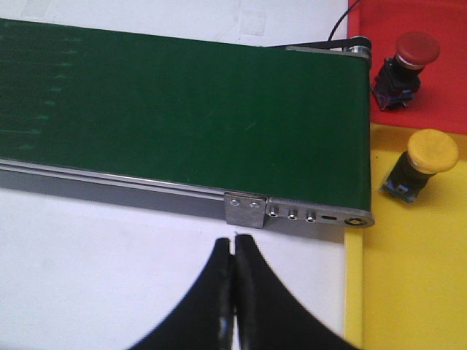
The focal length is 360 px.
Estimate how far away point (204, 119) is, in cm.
30.3
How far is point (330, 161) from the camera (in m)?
0.284
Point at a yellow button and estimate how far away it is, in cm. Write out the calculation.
Position in the image: (433, 151)
Endpoints: (408, 151), (458, 151)
Apparent span = 458 - 408 = 50 px
True span ≈ 3.7 cm
Distance from the camera = focal length × true span / apparent span = 360 × 3.7 / 50 = 26.6 cm
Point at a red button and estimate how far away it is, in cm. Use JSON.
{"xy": [417, 47], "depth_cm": 32.6}
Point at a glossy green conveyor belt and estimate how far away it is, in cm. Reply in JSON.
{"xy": [263, 120], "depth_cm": 30.2}
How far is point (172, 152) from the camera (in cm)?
28.9
